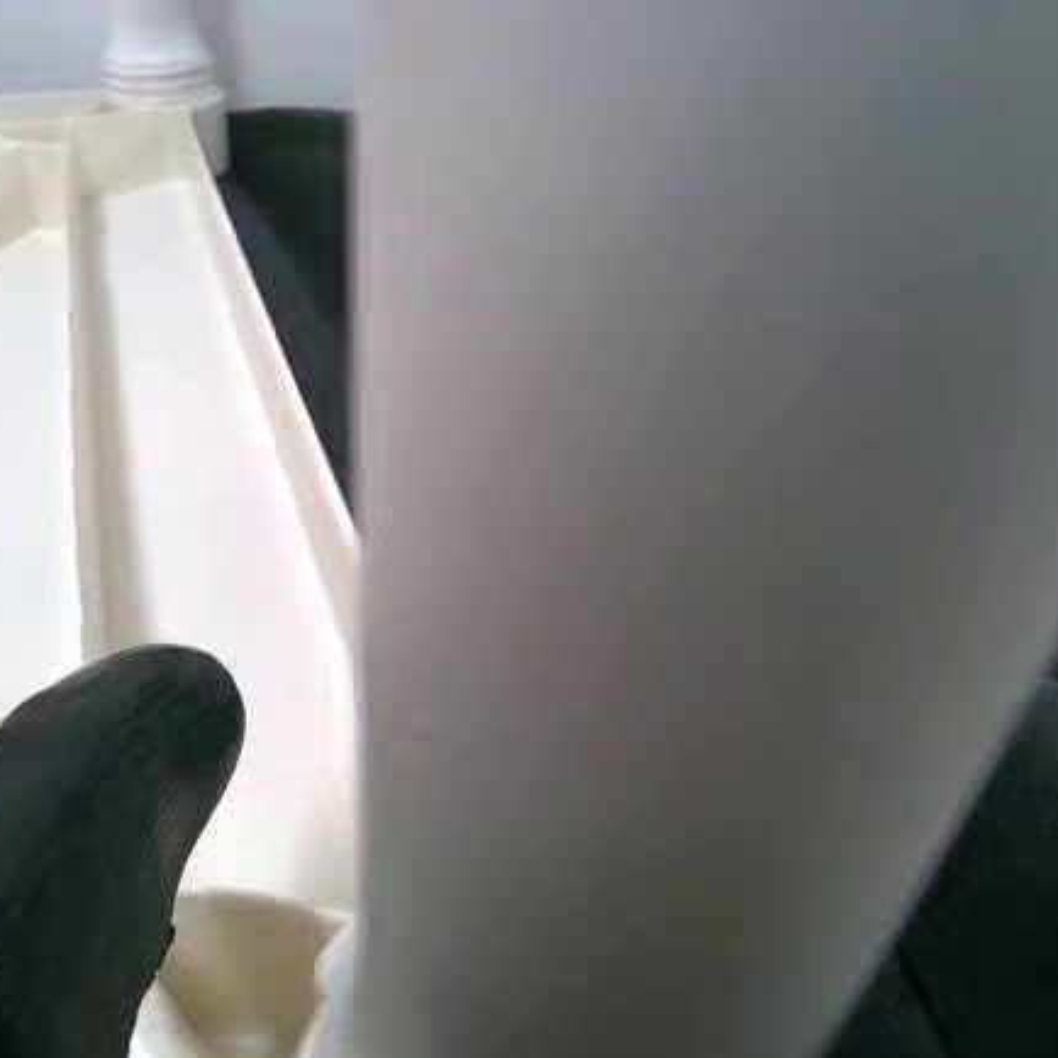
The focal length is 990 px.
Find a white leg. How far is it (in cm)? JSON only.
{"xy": [157, 54], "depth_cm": 43.2}
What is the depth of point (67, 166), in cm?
39.6
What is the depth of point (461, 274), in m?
0.047
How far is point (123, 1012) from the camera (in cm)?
6.7
